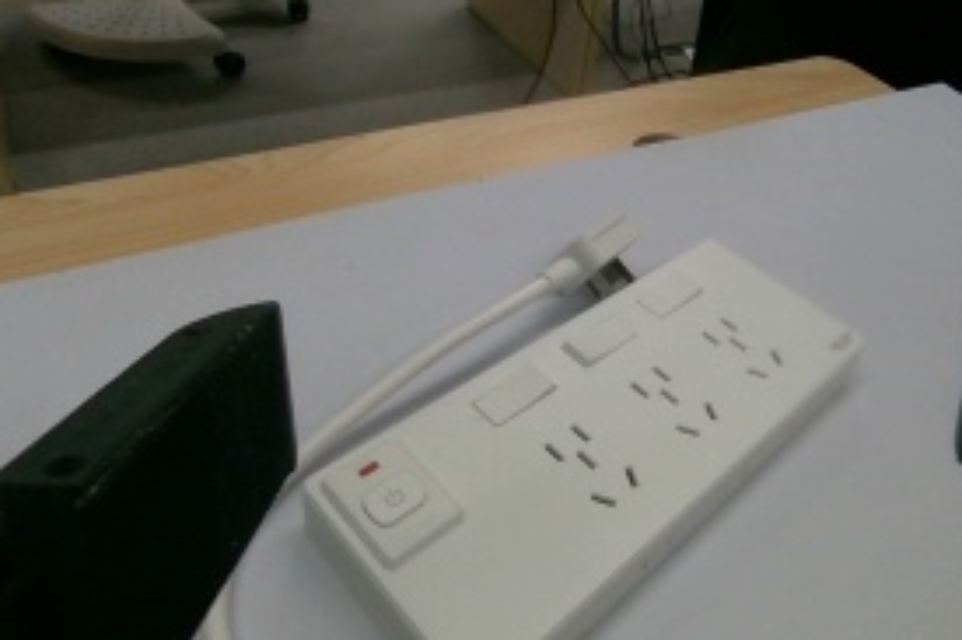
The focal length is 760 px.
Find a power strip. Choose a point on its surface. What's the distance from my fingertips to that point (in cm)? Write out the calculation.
Where the fingertips would meet: at (611, 337), depth ≈ 11.4 cm
Power strip: at (501, 512), depth ≈ 23.4 cm
Forward = object depth - fingertip depth = 23.4 - 11.4 = 12.0 cm
Right of the fingertips ≈ -2.3 cm
Down from the fingertips ≈ 6.2 cm
Total distance = √(forward² + right² + down²) = √(12.0² + (-2.3)² + 6.2²) = 13.7 cm
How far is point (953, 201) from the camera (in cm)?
45.6
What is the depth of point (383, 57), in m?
1.865
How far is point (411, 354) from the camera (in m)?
0.312
